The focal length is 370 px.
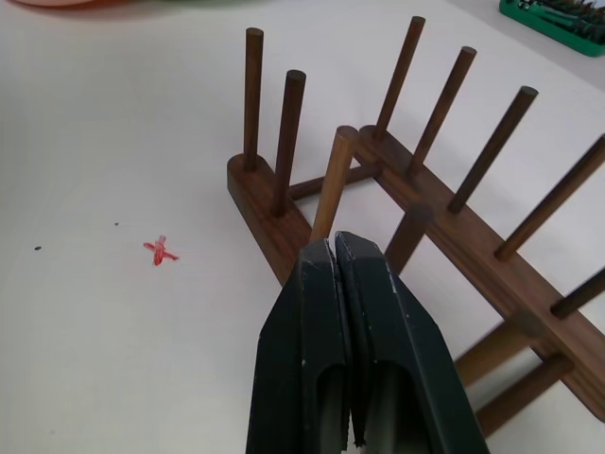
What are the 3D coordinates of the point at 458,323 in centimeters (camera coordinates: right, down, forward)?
(8.3, 5.0, 19.2)

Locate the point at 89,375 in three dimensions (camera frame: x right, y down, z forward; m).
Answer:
(-0.085, 0.062, 0.152)

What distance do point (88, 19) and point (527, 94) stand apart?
0.36 metres

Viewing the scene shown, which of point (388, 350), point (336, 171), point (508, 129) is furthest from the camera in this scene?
point (508, 129)

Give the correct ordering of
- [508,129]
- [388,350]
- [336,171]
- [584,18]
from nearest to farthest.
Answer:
[388,350]
[336,171]
[508,129]
[584,18]

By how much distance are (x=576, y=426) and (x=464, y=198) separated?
12.0 centimetres

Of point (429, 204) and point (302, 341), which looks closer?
point (302, 341)

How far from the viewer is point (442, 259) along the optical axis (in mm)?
218

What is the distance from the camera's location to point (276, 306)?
73 mm

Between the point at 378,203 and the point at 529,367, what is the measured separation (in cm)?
12.1

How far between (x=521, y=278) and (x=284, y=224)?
0.422 feet

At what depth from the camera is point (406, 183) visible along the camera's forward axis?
0.24 m

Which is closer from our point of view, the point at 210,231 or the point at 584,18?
the point at 210,231

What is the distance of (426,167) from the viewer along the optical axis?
0.812ft

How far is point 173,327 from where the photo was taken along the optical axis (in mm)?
171

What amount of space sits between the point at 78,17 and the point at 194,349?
0.34 m

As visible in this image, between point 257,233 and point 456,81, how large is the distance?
5.28 inches

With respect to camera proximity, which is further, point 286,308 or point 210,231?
point 210,231

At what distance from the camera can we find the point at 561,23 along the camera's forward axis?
1.539ft

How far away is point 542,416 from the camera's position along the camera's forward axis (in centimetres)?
16.3

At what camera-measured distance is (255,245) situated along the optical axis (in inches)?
8.19

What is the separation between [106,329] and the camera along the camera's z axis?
16.6 centimetres

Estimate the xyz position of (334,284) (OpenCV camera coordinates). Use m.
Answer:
(0.007, 0.011, 0.074)
